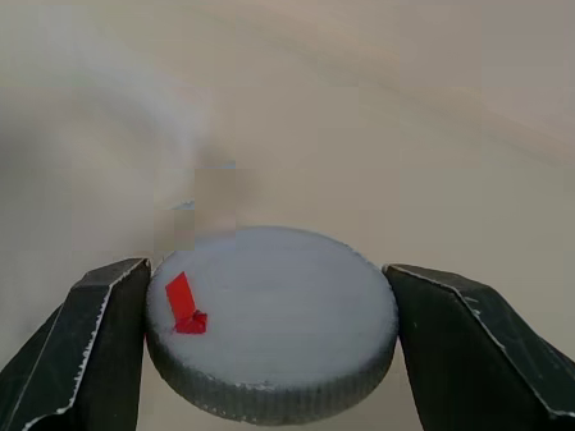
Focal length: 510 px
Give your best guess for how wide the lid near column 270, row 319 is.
Around 4.3 centimeters.
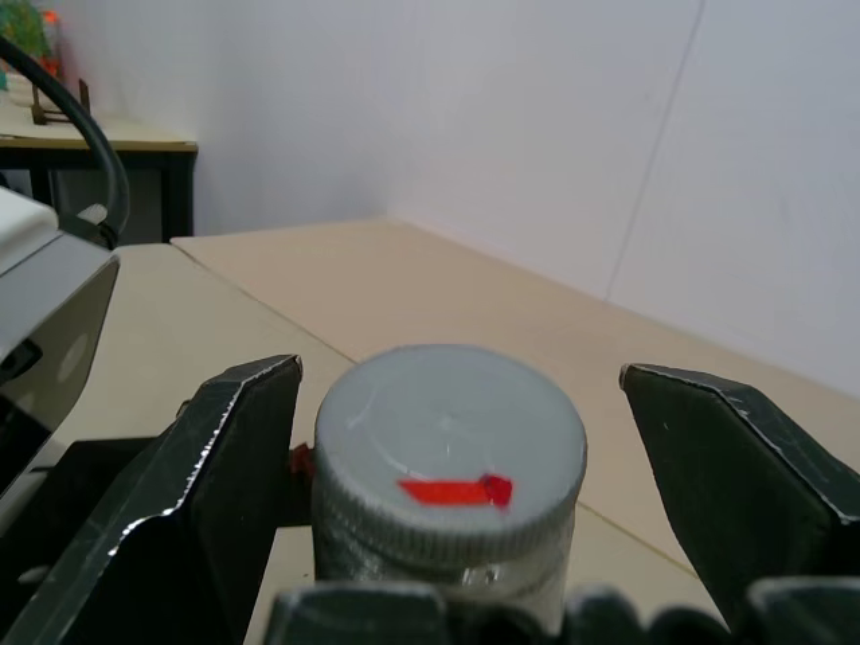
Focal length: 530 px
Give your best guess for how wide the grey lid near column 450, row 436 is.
Around 4.2 centimeters.
